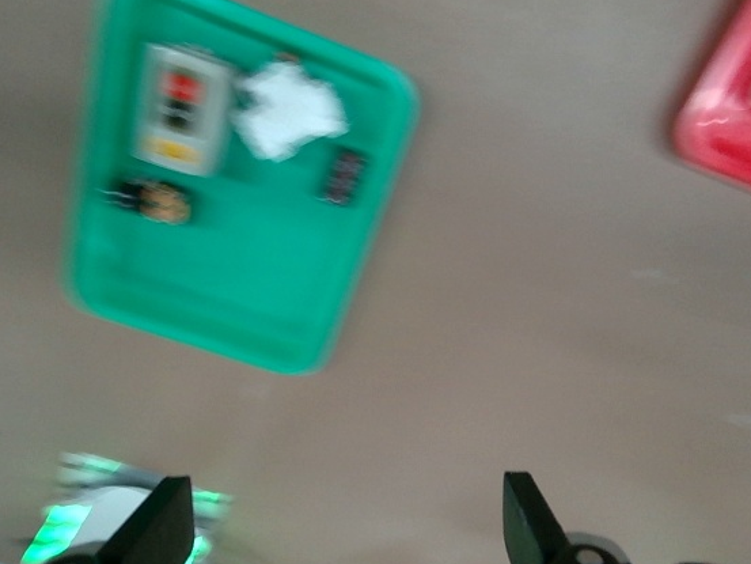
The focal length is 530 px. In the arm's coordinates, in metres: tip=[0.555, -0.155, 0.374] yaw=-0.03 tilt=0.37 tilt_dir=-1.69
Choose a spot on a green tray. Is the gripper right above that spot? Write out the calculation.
Green tray: at (251, 282)
Spot straight below the gripper: (384, 181)
Error right in the picture ≈ -0.143 m
Error up in the picture ≈ -0.111 m
Picture right, in the arm's axes = (cos(yaw), sin(yaw)) = (cos(-0.03), sin(-0.03)) = (1.000, -0.030)
Picture up, in the arm's axes = (-sin(yaw), cos(yaw)) = (0.030, 1.000)
Move = error right × picture right + error up × picture up = -0.143 × (1.000, -0.030) + (-0.111) × (0.030, 1.000) = (-0.146, -0.107) m
Target = tip + move = (0.555, -0.155) + (-0.146, -0.107) = (0.409, -0.262) m
Distance to move = √((-0.146)² + (-0.107)²) = 0.181 m
Lined up (within 0.02 m)? 0.181 ≥ 0.02, so no
